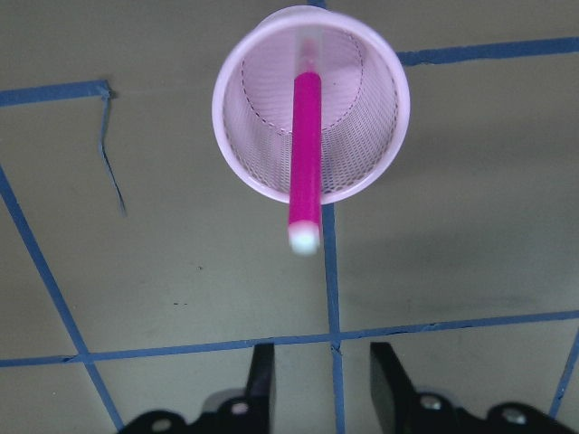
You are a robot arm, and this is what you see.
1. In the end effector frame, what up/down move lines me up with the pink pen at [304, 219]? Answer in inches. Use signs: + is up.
+2.1
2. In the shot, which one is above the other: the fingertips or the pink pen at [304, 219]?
the pink pen at [304, 219]
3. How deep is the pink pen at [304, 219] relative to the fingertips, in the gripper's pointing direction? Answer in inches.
1.0
